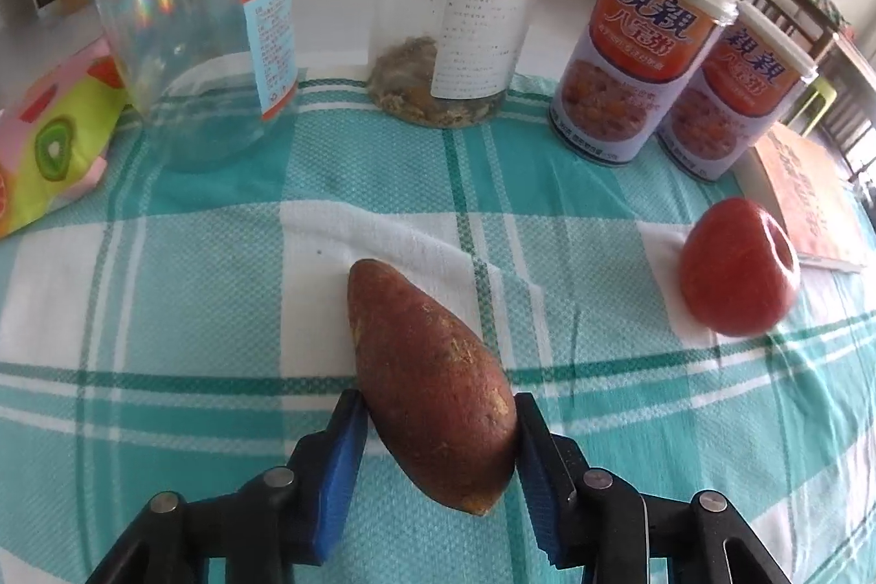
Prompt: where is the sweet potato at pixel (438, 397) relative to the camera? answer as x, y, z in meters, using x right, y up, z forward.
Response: (0.001, -0.025, 0.101)

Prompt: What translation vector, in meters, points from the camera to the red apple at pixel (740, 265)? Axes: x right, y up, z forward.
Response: (0.131, 0.014, 0.135)

